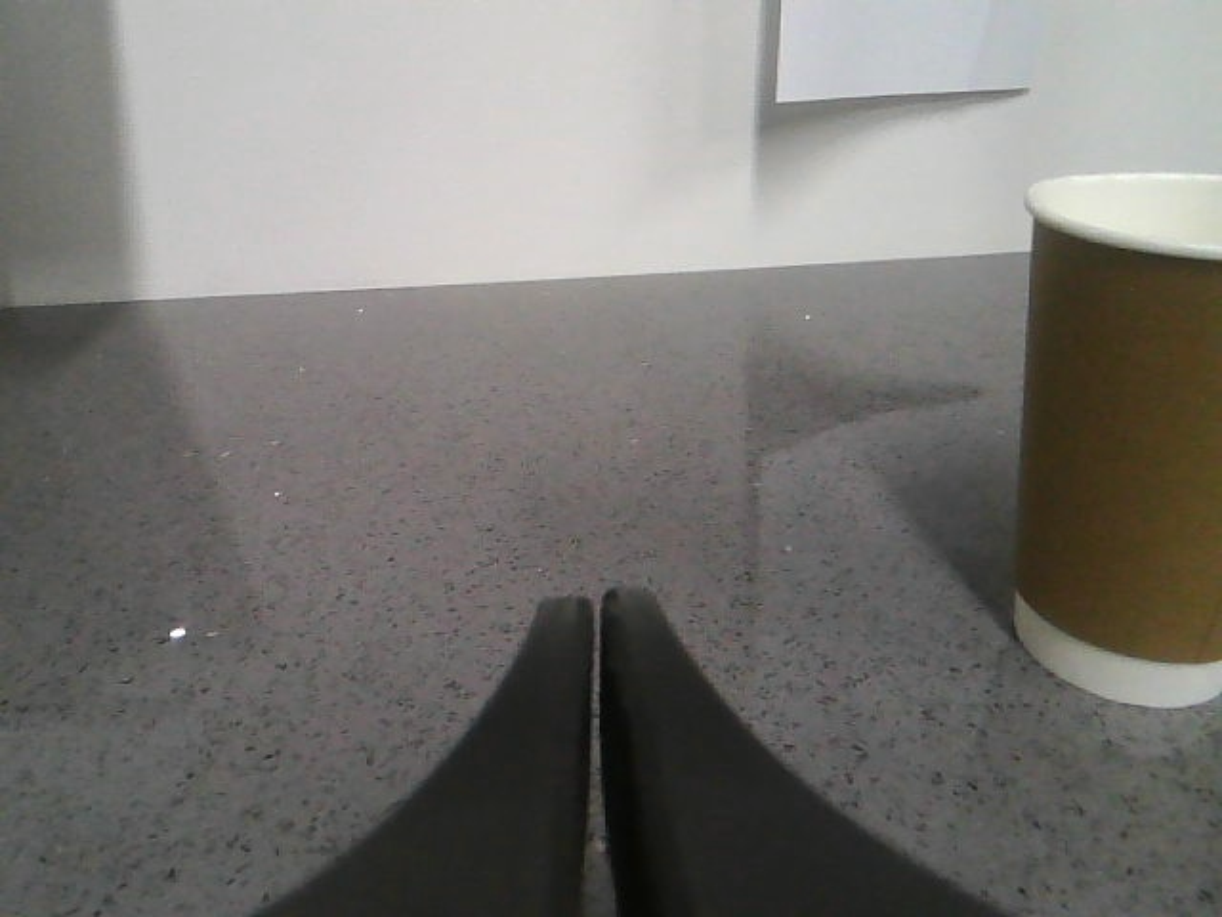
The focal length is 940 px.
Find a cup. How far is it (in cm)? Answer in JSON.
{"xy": [1125, 440], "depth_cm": 23.4}
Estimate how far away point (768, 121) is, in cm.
63.4
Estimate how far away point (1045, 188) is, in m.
0.256
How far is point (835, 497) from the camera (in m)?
0.357
